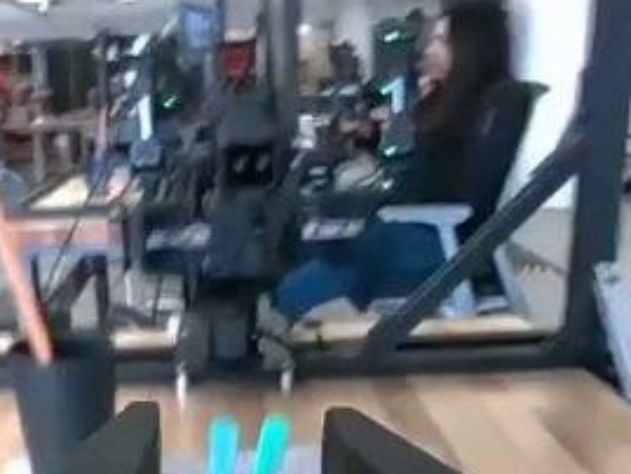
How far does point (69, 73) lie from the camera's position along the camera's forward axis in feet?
15.176

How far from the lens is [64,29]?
460.0cm

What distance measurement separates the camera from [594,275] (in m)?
0.832

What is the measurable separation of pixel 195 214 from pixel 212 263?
44mm

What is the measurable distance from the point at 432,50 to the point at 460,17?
110mm

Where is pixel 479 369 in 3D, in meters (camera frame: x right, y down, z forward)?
(0.171, 0.143, 0.840)

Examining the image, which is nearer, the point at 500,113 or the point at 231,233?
the point at 231,233

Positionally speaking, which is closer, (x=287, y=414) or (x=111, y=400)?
(x=111, y=400)

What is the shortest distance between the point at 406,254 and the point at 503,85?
523mm

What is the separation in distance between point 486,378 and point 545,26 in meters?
2.161

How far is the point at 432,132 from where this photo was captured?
7.468 feet

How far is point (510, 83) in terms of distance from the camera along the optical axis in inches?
87.05

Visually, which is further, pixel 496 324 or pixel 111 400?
pixel 496 324

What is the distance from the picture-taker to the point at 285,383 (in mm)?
794

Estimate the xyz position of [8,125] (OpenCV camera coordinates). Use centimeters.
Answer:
(-191.8, -70.5, 458.4)

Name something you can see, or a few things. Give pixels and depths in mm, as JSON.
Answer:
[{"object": "seated person", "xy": [439, 144], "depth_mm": 2267}, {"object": "teal utensils", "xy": [268, 456], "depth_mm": 444}]

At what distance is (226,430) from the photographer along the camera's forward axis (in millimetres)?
466

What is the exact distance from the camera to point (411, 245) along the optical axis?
2.145 m
